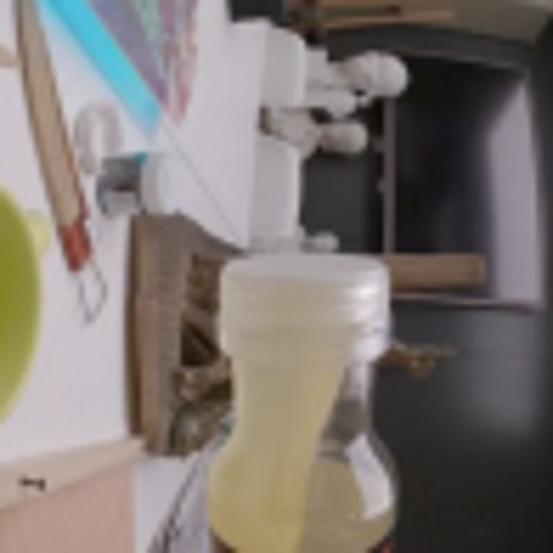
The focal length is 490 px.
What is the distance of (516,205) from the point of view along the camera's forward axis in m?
2.450

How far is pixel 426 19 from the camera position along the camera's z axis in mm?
2587

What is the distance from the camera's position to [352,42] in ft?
9.012

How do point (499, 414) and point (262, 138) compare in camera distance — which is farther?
point (499, 414)

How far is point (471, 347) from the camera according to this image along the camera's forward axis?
2462 mm

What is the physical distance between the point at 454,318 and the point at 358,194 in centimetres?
83.2

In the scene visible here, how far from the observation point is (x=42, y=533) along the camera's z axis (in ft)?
0.935

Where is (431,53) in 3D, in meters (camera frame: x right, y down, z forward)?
(0.872, -1.360, 2.605)

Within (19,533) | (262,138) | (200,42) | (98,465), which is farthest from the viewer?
(262,138)

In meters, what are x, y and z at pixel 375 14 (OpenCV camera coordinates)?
(0.546, -1.604, 2.606)

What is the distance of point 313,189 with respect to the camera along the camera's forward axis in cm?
262.4

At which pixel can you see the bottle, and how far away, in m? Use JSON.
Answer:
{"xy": [307, 476], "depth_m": 0.090}

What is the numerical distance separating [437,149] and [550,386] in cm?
144.8

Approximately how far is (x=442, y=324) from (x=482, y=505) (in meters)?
1.039

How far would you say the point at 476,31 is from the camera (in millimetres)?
2688

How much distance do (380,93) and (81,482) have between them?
8.045 ft

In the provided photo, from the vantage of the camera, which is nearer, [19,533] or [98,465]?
[19,533]

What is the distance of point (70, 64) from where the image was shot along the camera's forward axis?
0.326 m
